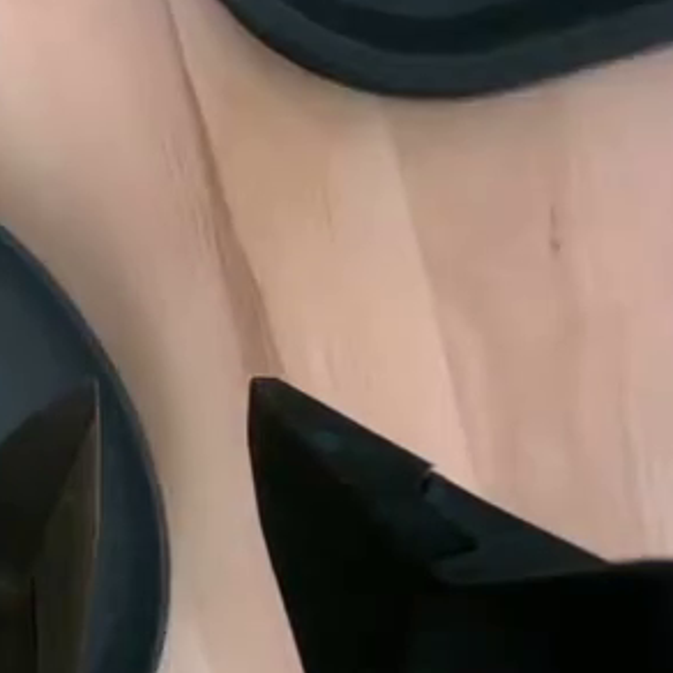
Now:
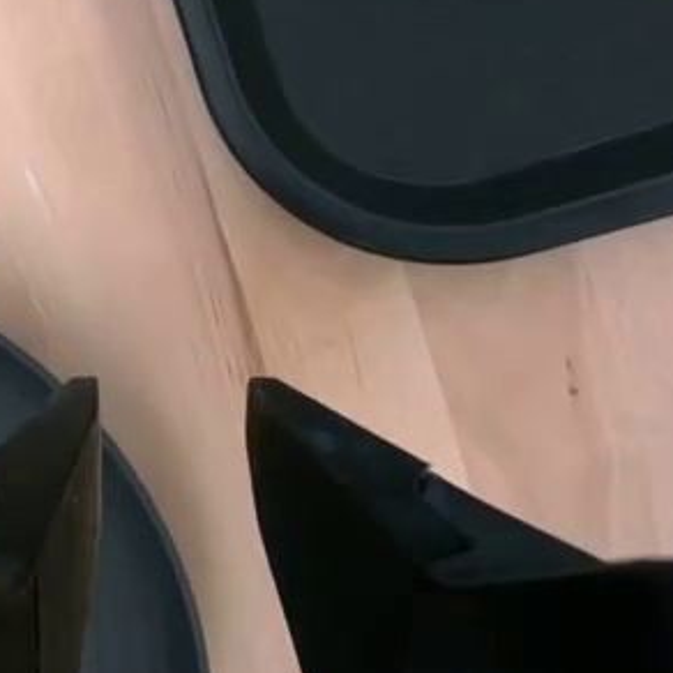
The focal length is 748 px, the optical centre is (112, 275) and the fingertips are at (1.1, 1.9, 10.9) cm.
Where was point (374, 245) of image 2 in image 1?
[352, 78]
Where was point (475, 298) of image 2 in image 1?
[457, 139]
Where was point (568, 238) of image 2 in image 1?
[559, 69]
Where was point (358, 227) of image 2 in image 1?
[336, 59]
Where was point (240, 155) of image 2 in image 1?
out of view
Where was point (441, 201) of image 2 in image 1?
[426, 31]
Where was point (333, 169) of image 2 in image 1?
out of view
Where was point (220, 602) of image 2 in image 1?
[182, 470]
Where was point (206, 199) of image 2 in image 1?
[169, 29]
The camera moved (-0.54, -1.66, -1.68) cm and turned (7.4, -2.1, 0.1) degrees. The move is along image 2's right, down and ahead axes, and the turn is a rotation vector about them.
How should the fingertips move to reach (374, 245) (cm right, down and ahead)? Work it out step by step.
Same point in image 1: (352, 78)
Lens distortion: small
With the camera's turn undone = (352, 78) rotated by (-7.4, 2.1, -0.1) degrees = (376, 176)
Disparity in y = 176 - 245 = -69 px
Pixels from centre = 176 - 275 = -99 px
Depth = (focal length × move down - pixels from centre × move ahead) / disparity = (748 × (-1.66) - (-99) × (-1.68)) / (-69) = (-1241.68 - 166.32) / (-69) = -1408 / (-69) = 20.4 cm
Right of the camera = (x - centre x) × depth / focal length = (374 - 112) × 20.4 / 748 = 7.1 cm
Down from the camera = (y - centre y) × depth / focal length = (245 - 275) × 20.4 / 748 = -0.8 cm
From the fingertips = (right, down, depth) - fingertips = (7.1, -0.8, 20.4) - (1.1, 1.9, 10.9) = (6.0, -2.7, 9.5) cm
Between the fingers? no
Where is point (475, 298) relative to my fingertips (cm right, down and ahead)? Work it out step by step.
Same point in image 1: (457, 139)
Lens distortion: small
With the camera's turn undone = (457, 139) rotated by (-7.4, 2.1, -0.1) degrees = (485, 235)
Disparity in y = 235 - 298 = -63 px
Pixels from centre = 235 - 275 = -40 px
Depth = (focal length × move down - pixels from centre × move ahead) / disparity = (748 × (-1.66) - (-40) × (-1.68)) / (-63) = (-1241.68 - 67.2) / (-63) = -1308.88 / (-63) = 20.8 cm
Right of the camera = (x - centre x) × depth / focal length = (475 - 112) × 20.8 / 748 = 10.1 cm
Down from the camera = (y - centre y) × depth / focal length = (298 - 275) × 20.8 / 748 = 0.6 cm
From the fingertips = (right, down, depth) - fingertips = (10.1, 0.6, 20.8) - (1.1, 1.9, 10.9) = (9.0, -1.3, 9.9) cm
Between the fingers? no
